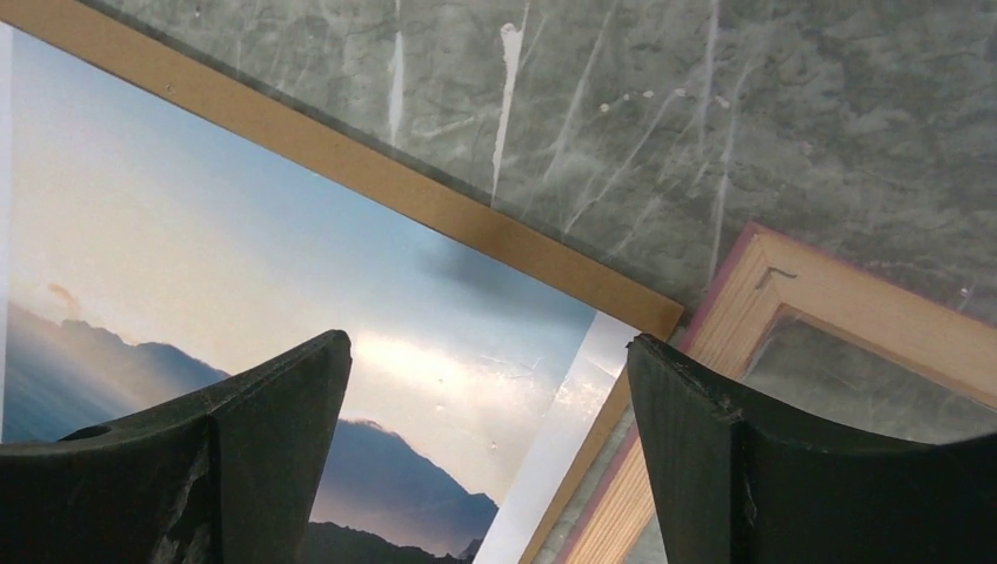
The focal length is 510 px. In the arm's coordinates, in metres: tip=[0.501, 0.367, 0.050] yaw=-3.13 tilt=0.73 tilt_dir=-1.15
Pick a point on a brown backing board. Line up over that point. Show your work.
Brown backing board: at (71, 26)
Going straight down, the gripper lands at: (522, 314)
Gap right in the image ≈ -0.191 m
Gap up in the image ≈ 0.108 m
Image right, in the arm's axes = (cos(yaw), sin(yaw)) = (cos(-3.13), sin(-3.13)) = (-1.000, -0.012)
Image up, in the arm's axes = (-sin(yaw), cos(yaw)) = (0.012, -1.000)
Move = gap right · image right + gap up · image up = -0.191 · (-1.000, -0.012) + 0.108 · (0.012, -1.000) = (0.192, -0.106) m
Goal = tip + move = (0.501, 0.367) + (0.192, -0.106) = (0.693, 0.261) m
Distance to move = √(0.192² + (-0.106)²) = 0.219 m
Lined up before the move (within 0.02 m)? 0.219 ≥ 0.02, so no
